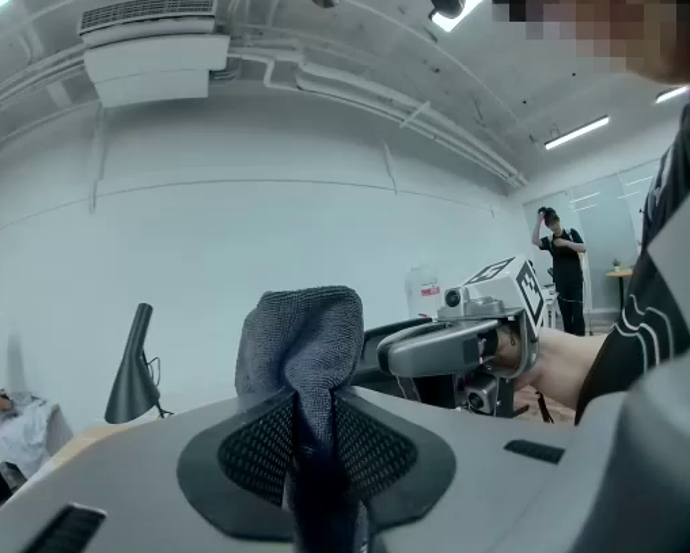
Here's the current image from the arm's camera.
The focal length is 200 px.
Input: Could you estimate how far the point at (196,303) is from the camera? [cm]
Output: 105cm or so.
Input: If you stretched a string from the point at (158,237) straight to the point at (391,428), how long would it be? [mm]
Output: Estimated: 1550mm.
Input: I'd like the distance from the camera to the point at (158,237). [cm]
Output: The depth is 98cm.
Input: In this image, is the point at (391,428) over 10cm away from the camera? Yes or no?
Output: No.
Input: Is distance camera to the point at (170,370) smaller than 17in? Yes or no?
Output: No.
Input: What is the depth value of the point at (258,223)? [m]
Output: Roughly 1.34m.
